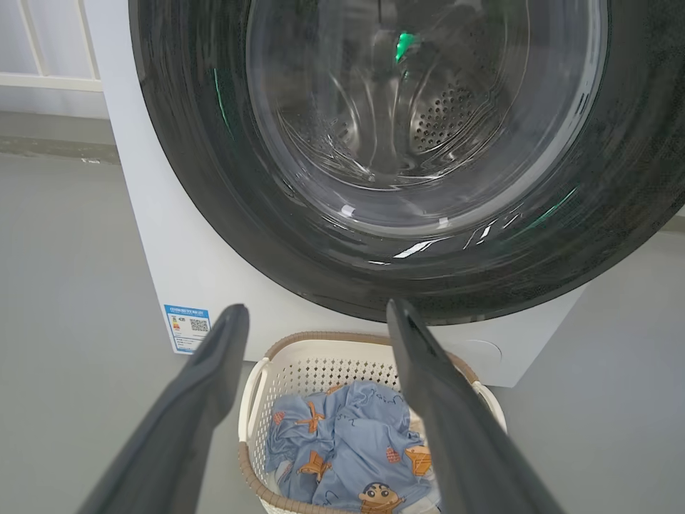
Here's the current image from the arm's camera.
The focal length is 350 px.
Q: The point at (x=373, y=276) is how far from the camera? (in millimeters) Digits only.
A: 423
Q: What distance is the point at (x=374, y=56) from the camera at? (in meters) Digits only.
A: 0.352
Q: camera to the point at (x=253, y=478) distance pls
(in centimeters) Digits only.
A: 34.1
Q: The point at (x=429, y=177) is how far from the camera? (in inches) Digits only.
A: 16.6
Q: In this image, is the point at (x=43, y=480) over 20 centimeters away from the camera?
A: yes
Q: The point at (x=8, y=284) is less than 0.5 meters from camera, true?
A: no
